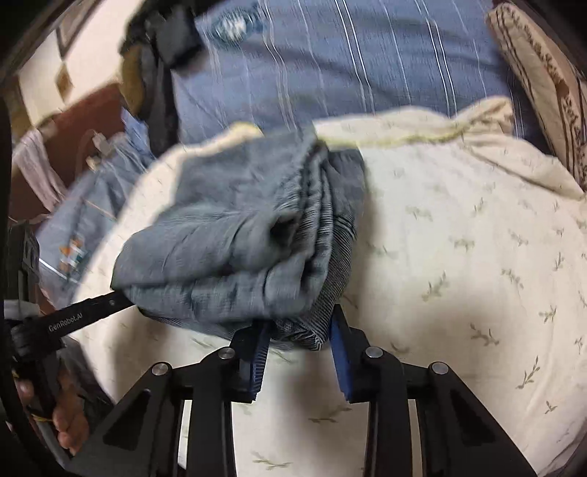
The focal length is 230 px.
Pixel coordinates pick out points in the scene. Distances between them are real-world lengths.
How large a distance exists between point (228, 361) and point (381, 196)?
0.203 meters

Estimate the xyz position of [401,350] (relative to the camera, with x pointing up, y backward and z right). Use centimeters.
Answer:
(-6.2, -12.1, 6.6)

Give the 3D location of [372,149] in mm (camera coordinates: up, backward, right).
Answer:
(145, -289, 108)

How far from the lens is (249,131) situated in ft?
1.283

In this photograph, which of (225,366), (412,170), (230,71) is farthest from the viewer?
(230,71)

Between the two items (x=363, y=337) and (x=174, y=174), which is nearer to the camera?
(x=363, y=337)

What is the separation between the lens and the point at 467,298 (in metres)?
0.123

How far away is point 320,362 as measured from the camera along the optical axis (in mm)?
131

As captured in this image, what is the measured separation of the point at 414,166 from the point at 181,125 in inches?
21.41

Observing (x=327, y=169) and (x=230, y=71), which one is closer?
(x=327, y=169)

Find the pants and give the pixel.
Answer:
(249,235)

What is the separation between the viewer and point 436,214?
0.177m

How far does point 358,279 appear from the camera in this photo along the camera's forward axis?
161 millimetres

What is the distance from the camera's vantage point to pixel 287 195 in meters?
0.133

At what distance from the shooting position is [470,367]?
3.79 inches

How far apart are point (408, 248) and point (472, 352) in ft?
0.313

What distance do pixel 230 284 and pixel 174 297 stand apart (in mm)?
43

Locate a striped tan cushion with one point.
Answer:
[539,69]

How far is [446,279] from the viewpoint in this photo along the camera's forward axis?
0.451ft
